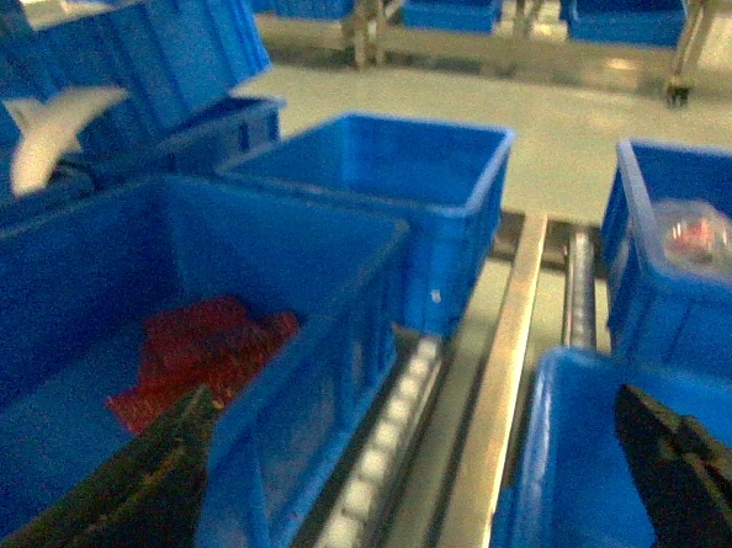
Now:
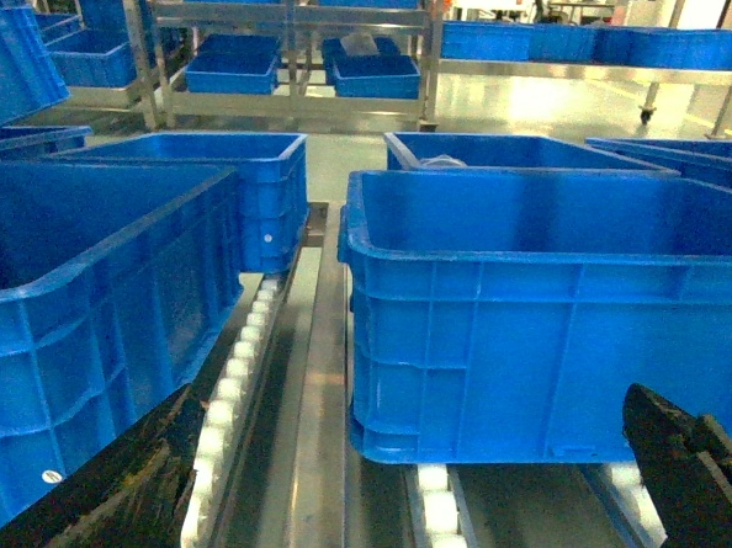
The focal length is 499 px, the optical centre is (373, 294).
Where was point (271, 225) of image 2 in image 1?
[442, 285]
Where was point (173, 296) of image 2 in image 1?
[290, 441]
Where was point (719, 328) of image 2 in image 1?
out of view
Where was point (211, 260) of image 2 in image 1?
[354, 358]
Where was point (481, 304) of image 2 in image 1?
out of view
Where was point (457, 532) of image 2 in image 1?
out of view
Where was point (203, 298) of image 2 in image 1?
[338, 402]
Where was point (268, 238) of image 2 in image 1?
[436, 297]
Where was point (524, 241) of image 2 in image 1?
out of view
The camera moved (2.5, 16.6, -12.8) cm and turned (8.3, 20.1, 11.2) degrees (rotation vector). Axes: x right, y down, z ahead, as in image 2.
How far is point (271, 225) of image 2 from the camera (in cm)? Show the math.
Same point in image 1: (442, 285)
Lens distortion: small
Without the rotation = (442, 285) rotated by (-8.3, -20.1, -11.2) degrees = (270, 362)
Parallax in y = 362 - 225 = 137 px
Pixels from centre = 362 - 294 = 68 px
Depth = (focal length * move down - pixels from centre * move ahead) / parallax = (499 * 16.6 - 68 * (-12.8)) / 137 = (8283.4 - (-870.4)) / 137 = 9153.8 / 137 = 66.8 cm
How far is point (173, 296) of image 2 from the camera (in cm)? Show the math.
Same point in image 1: (290, 441)
Lens distortion: small
Without the rotation = (290, 441) rotated by (-8.3, -20.1, -11.2) degrees = (125, 584)
Parallax in y = 584 - 296 = 288 px
Pixels from centre = 584 - 294 = 290 px
Depth = (focal length * move down - pixels from centre * move ahead) / parallax = (499 * 16.6 - 290 * (-12.8)) / 288 = (8283.4 - (-3712)) / 288 = 11995.4 / 288 = 41.7 cm
